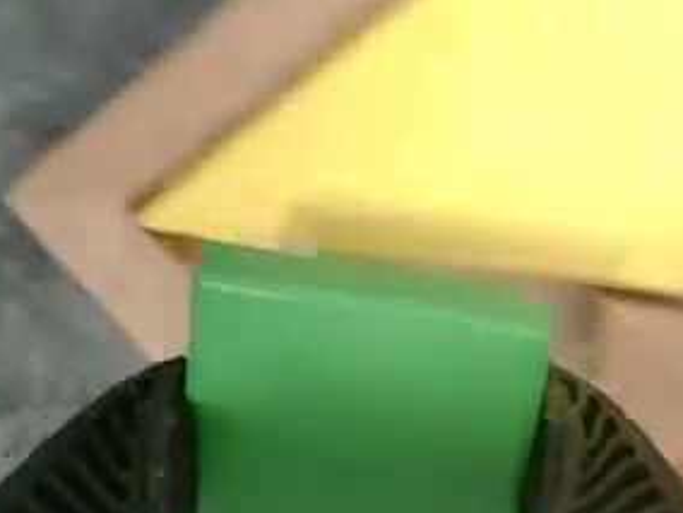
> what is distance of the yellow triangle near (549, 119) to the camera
0.129 m.
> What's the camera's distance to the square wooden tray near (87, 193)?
0.130 m.
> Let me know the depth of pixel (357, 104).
0.129 m.
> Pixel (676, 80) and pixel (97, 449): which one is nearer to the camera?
Pixel (97, 449).
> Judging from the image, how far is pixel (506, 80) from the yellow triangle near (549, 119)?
0.007 m.
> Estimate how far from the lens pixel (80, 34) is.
0.134 m.
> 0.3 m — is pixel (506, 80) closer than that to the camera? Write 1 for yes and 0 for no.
1
